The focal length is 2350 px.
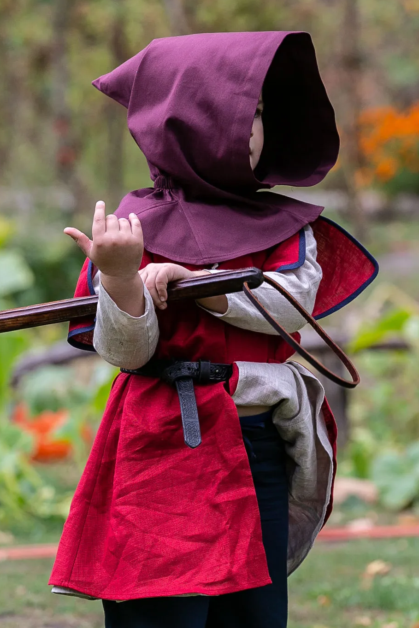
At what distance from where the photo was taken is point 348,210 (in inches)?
795

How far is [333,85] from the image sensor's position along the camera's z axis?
2665 centimetres

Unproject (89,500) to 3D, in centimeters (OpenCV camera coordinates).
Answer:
(-24, 37, 470)

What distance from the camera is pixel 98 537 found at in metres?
4.67

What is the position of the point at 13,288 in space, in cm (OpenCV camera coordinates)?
(-117, -15, 1412)

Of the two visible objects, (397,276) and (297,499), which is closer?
(297,499)

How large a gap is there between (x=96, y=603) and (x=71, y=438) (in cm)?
250

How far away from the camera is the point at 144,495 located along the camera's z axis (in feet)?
15.0

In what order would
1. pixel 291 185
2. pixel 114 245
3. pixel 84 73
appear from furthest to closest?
pixel 84 73
pixel 291 185
pixel 114 245

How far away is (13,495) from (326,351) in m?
1.78

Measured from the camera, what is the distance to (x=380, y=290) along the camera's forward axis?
16746 millimetres

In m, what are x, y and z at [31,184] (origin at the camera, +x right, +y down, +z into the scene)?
(-1.68, -1.21, 22.14)

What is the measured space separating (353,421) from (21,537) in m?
3.20

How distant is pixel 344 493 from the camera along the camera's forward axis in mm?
11443

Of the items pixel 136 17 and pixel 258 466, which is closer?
pixel 258 466

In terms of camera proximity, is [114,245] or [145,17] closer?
[114,245]

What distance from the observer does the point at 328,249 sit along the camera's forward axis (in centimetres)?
506

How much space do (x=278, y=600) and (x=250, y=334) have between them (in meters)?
0.56

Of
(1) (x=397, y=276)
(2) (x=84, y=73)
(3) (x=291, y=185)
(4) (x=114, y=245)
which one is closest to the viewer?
(4) (x=114, y=245)

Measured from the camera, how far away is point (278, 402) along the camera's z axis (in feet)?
15.6

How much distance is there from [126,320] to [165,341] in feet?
1.15

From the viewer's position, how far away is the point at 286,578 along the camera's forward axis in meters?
5.01

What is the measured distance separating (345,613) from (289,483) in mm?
3310
